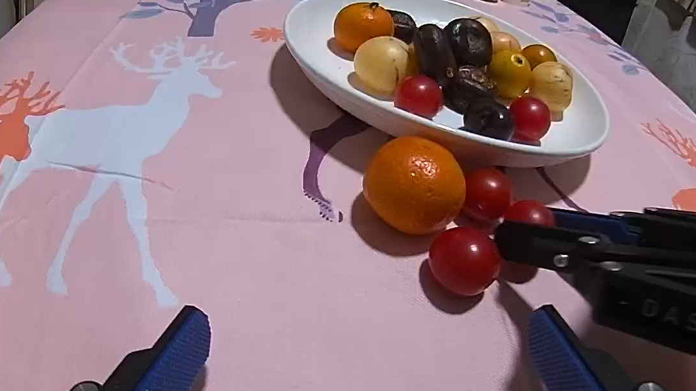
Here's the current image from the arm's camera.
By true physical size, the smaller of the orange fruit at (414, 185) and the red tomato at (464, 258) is the red tomato.
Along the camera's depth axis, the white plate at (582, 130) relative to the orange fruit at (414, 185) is farther.
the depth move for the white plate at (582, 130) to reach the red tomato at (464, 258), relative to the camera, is closer
